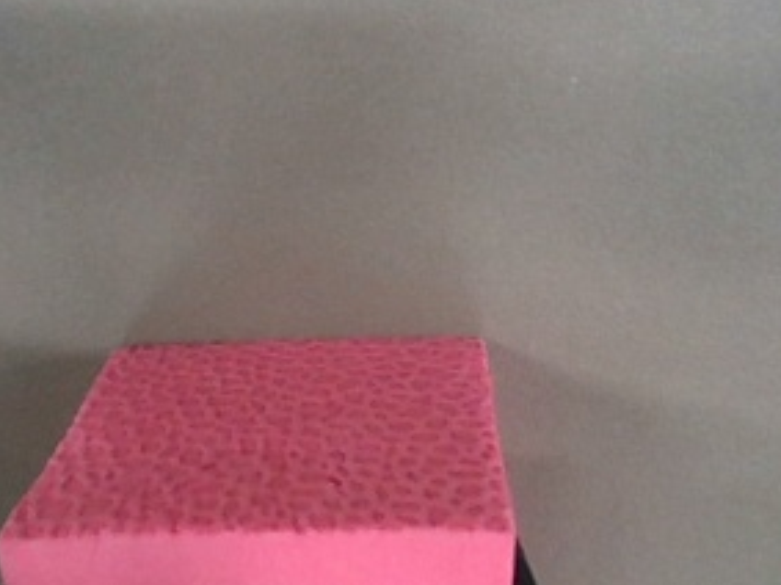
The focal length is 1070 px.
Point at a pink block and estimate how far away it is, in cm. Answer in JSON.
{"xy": [258, 550], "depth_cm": 11.2}
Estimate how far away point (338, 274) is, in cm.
17.1
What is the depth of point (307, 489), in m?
0.12
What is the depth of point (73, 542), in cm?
11.3
